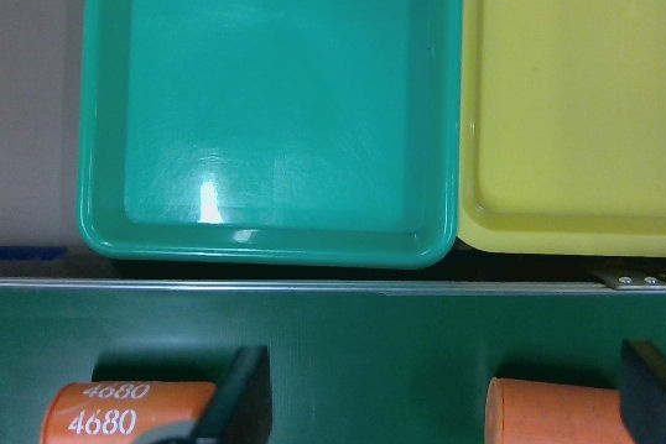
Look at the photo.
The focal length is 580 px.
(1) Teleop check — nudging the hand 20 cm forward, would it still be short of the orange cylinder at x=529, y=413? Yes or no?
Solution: No
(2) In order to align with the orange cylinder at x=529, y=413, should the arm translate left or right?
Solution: Right
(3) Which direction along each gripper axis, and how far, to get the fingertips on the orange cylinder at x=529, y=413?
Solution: Right: 5.7 cm, down: 9.9 cm, forward: 13.6 cm
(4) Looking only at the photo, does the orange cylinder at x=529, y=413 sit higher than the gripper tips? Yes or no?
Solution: No
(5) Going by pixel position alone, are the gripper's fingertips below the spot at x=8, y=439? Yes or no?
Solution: No
